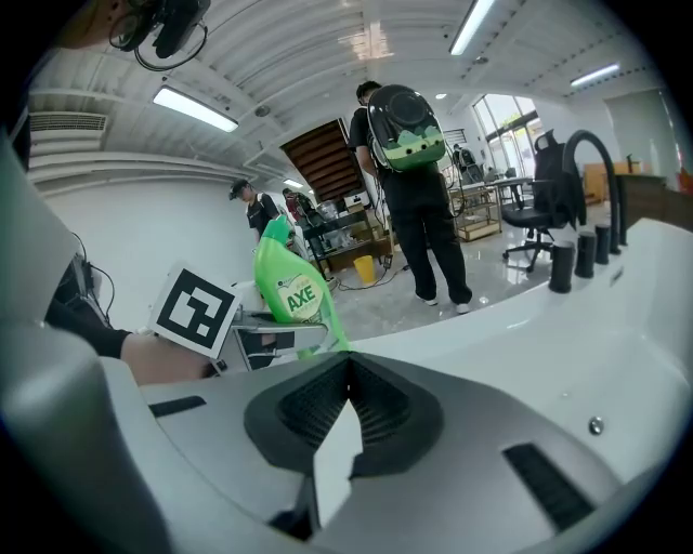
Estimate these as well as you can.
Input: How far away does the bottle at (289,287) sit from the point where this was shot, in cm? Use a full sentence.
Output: From the lens, the bottle at (289,287) is about 20.0cm away.
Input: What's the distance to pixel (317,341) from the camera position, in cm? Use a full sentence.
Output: Along the camera's viewing axis, pixel (317,341) is 20.3cm out.
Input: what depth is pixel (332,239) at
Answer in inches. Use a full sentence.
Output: Measured from the camera, pixel (332,239) is 111.6in away.
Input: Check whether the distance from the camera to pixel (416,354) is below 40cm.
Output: yes
